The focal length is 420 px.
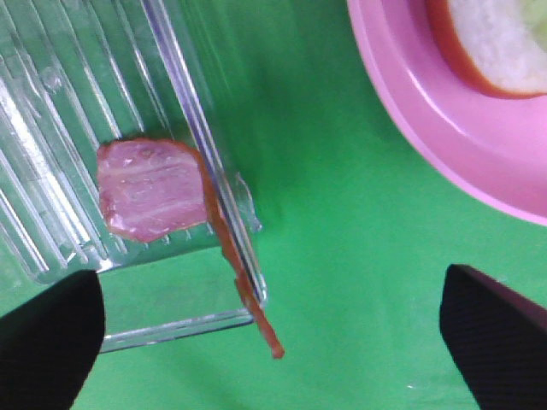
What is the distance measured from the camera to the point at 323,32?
0.167 meters

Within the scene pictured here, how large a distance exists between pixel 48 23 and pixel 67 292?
0.118 meters

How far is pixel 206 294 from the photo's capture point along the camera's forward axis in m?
0.178

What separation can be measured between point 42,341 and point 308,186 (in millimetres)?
126

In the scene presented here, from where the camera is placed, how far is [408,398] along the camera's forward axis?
246 mm

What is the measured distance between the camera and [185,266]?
213 millimetres

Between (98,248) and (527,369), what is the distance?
0.185m

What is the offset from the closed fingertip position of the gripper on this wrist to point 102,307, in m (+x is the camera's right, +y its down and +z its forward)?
(-0.048, 0.003, 0.000)

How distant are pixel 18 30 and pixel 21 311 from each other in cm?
12.6

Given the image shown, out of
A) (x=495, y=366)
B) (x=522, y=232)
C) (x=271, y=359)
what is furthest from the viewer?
(x=271, y=359)

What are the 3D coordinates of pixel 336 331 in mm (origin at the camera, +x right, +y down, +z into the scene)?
(35, 78, 228)

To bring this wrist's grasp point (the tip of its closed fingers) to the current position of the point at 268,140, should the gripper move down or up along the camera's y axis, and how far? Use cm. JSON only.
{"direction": "up", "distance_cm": 5.2}

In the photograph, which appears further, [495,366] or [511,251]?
[511,251]

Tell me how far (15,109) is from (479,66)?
0.185 metres

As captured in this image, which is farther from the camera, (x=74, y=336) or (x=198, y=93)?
(x=198, y=93)

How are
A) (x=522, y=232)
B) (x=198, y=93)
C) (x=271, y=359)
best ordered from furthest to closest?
(x=271, y=359) → (x=522, y=232) → (x=198, y=93)

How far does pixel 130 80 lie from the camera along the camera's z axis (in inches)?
6.90

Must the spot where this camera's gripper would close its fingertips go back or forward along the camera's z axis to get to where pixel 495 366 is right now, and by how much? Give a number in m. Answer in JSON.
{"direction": "back", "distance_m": 0.023}

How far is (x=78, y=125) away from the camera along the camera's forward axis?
0.603 ft

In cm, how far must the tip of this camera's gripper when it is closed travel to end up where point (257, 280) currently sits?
3.8

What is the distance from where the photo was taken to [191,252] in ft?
0.687

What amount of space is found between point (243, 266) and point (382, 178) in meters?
0.079

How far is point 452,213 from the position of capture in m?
0.197

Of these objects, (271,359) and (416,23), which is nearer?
(416,23)

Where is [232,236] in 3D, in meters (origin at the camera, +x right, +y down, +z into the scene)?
(-0.013, 0.017, 0.146)

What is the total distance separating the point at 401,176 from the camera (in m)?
0.190

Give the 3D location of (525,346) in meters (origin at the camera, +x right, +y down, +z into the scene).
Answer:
(0.052, 0.033, 0.087)
